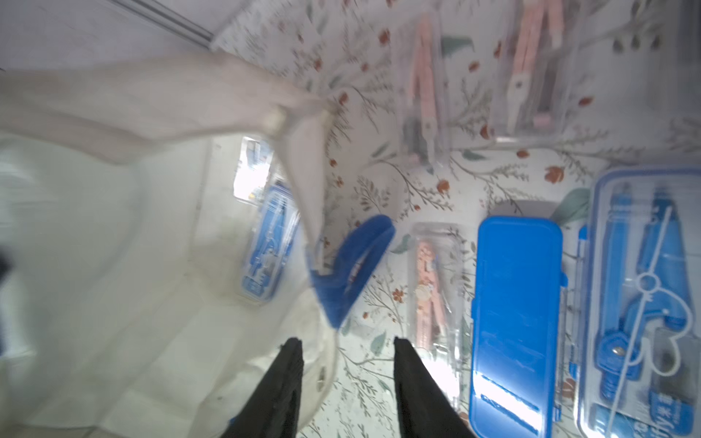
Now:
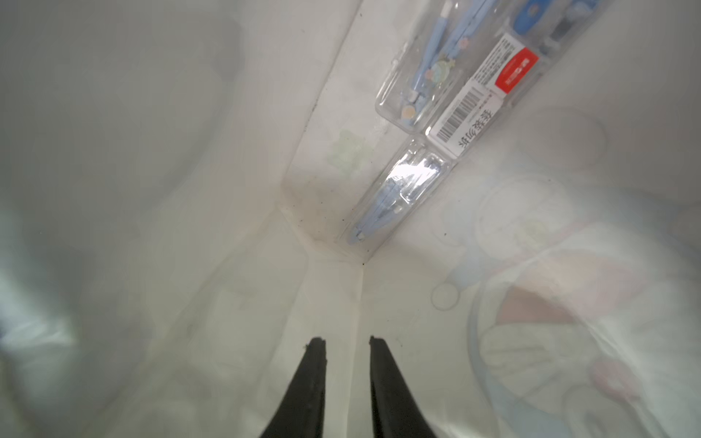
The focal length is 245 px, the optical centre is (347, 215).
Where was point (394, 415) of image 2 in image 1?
on the gripper
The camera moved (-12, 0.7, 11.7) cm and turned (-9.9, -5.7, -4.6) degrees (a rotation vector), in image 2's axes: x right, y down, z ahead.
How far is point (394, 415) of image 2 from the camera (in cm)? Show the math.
In image 1: it moves with the camera, so can't triangulate
Depth by eye ≈ 6.1 cm
